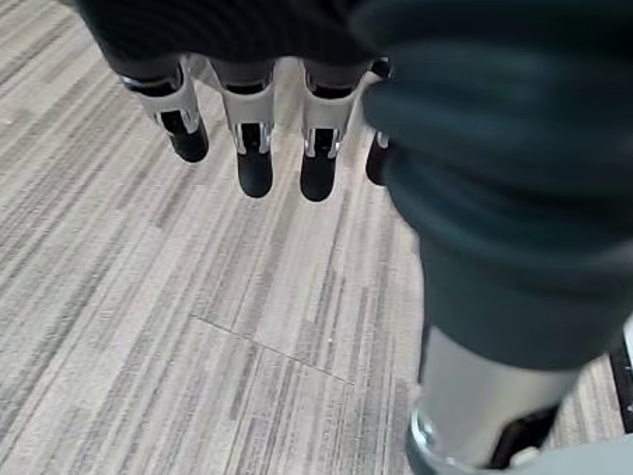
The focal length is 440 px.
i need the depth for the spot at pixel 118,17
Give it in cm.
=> 7.1 centimeters
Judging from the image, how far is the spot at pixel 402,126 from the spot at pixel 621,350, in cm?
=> 117.6 centimeters
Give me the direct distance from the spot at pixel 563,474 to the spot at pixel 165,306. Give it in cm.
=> 54.6 centimeters
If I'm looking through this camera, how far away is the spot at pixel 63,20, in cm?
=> 88.0 centimeters
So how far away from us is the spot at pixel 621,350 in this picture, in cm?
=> 99.4 centimeters
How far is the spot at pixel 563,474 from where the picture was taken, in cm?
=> 47.5 centimeters
